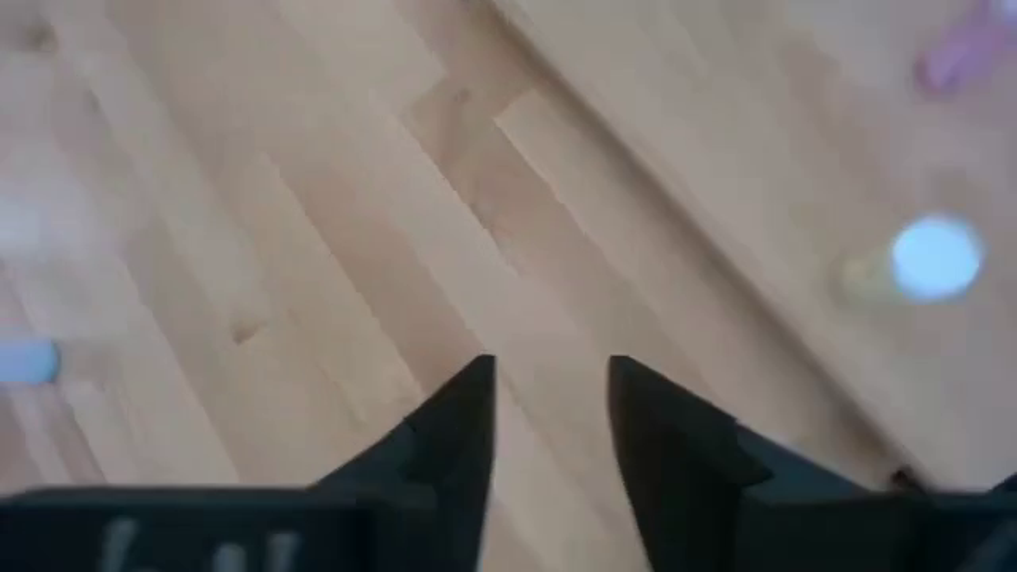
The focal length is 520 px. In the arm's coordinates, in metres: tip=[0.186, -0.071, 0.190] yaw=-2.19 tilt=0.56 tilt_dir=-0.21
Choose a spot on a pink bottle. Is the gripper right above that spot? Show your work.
Pink bottle: at (973, 46)
Spot straight below the gripper: (607, 369)
Offset right in the image: about 0.161 m
Offset up in the image: about 0.138 m
Image right, in the arm's axes = (cos(yaw), sin(yaw)) = (cos(-2.19), sin(-2.19)) = (-0.580, -0.814)
Image up, in the arm's axes = (-sin(yaw), cos(yaw)) = (0.814, -0.580)
Move = offset right * image right + offset up * image up = 0.161 * (-0.580, -0.814) + 0.138 * (0.814, -0.580) = (0.019, -0.211) m
Goal = tip + move = (0.186, -0.071) + (0.019, -0.211) = (0.205, -0.282) m
Length of the move = sqrt(0.019^2 + (-0.211)^2) = 0.212 m
Lined up (within 0.02 m)? 0.212 >= 0.02, so no
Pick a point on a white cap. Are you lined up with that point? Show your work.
White cap: at (938, 251)
Spot straight below the gripper: (607, 369)
Offset right in the image: about 0.120 m
Offset up in the image: about 0.041 m
Image right, in the arm's axes = (cos(yaw), sin(yaw)) = (cos(-2.19), sin(-2.19)) = (-0.580, -0.814)
Image up, in the arm's axes = (-sin(yaw), cos(yaw)) = (0.814, -0.580)
Move = offset right * image right + offset up * image up = 0.120 * (-0.580, -0.814) + 0.041 * (0.814, -0.580) = (-0.036, -0.121) m
Goal = tip + move = (0.186, -0.071) + (-0.036, -0.121) = (0.150, -0.192) m
Length of the move = sqrt((-0.036)^2 + (-0.121)^2) = 0.126 m
Lined up (within 0.02 m)? 0.126 >= 0.02, so no
